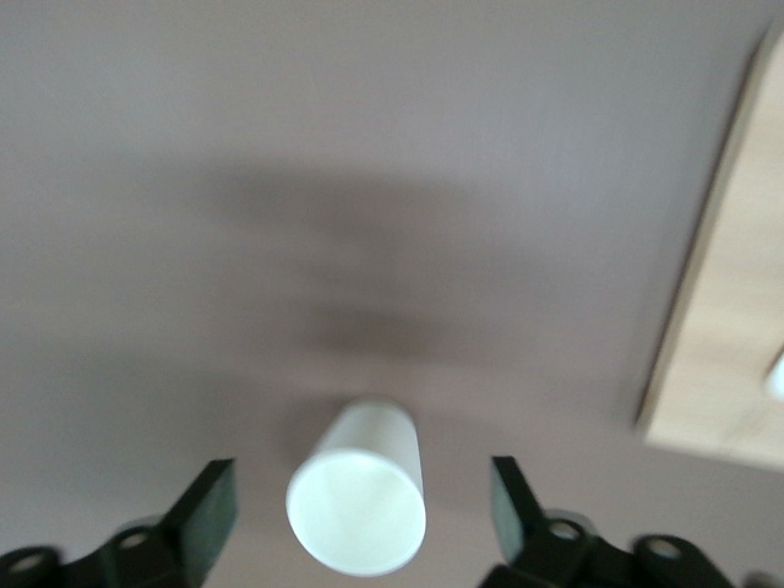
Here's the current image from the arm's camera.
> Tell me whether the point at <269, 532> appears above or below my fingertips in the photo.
below
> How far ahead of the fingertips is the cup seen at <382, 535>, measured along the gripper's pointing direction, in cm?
9.4 cm
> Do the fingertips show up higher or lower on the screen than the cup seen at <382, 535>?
higher
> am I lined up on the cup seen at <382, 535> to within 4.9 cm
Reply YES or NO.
NO
